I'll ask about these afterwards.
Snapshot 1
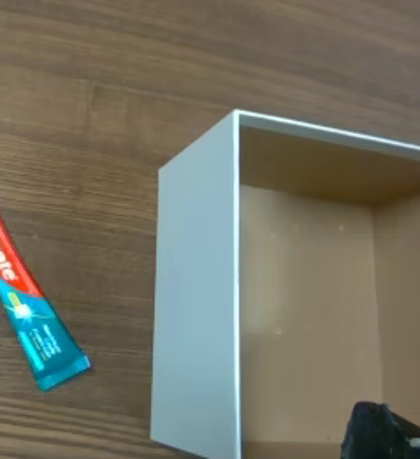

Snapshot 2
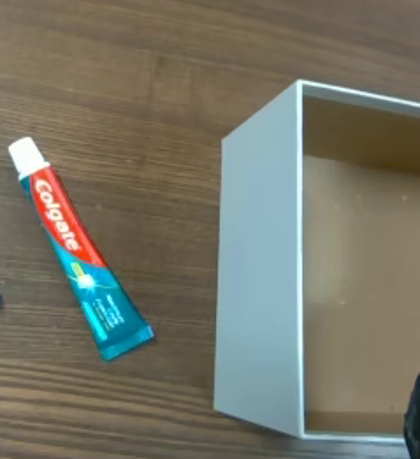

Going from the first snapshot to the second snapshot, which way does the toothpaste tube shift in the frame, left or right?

Right.

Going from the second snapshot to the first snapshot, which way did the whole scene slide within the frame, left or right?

Left.

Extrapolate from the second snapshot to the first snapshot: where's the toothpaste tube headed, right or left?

Left.

